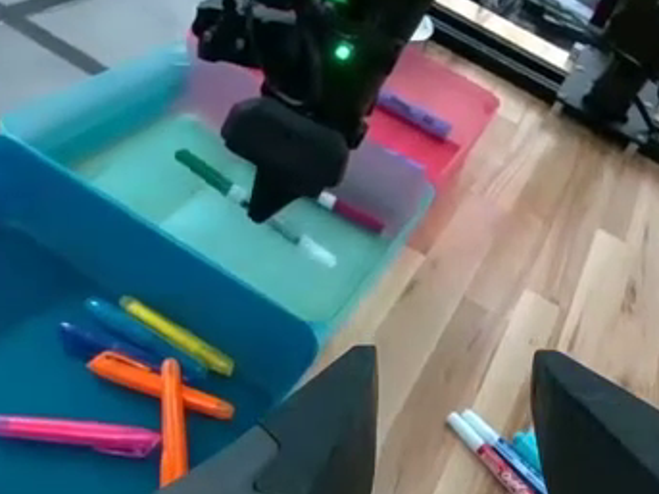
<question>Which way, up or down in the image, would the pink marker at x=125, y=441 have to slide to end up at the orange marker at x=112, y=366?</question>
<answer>up</answer>
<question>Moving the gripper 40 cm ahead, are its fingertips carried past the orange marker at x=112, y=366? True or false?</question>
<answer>true</answer>
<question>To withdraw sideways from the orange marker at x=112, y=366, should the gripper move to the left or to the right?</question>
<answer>right</answer>
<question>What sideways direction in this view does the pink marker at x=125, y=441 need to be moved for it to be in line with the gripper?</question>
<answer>right</answer>
